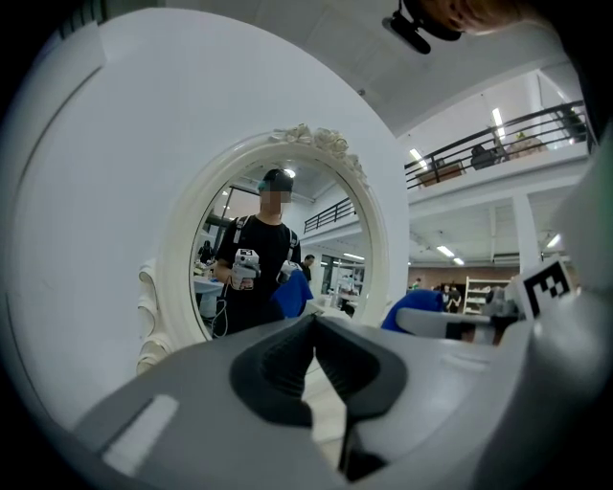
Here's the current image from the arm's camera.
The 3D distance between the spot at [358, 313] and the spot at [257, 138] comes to 53 centimeters.
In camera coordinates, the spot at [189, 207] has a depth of 20 centimeters.
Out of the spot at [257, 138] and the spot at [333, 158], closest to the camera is the spot at [257, 138].
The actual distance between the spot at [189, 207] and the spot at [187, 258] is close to 9 centimeters.
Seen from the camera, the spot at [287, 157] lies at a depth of 33 centimeters.
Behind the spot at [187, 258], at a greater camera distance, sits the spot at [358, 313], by 19 centimeters.
